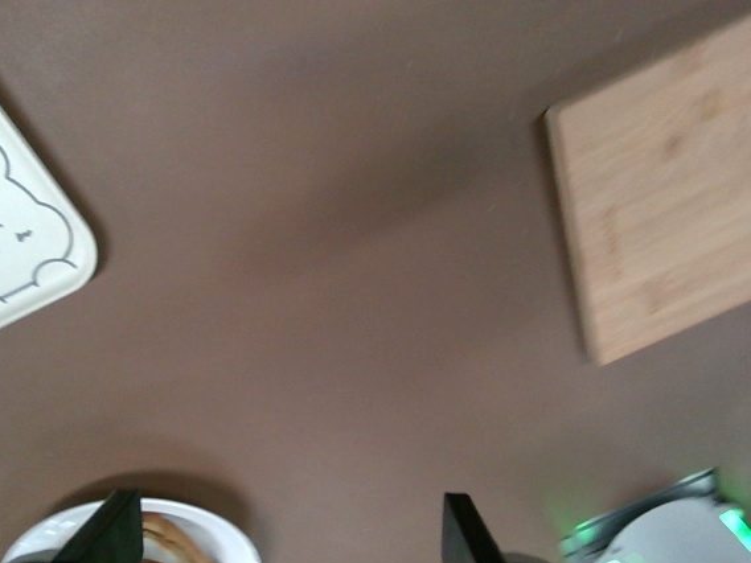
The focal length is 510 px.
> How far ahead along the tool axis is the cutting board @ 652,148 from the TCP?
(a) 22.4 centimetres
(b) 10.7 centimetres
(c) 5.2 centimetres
a
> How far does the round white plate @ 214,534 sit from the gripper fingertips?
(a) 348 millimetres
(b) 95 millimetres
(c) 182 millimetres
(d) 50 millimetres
a
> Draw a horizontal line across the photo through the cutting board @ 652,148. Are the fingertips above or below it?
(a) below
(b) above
a
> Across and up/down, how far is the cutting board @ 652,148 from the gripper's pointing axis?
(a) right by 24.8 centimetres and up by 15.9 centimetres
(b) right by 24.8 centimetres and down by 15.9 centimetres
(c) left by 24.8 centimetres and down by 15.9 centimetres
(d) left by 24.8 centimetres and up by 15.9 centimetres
a
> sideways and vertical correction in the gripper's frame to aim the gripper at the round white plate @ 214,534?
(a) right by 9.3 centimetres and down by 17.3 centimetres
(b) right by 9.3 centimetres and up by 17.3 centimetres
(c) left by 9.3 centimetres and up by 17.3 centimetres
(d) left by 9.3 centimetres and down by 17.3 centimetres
d
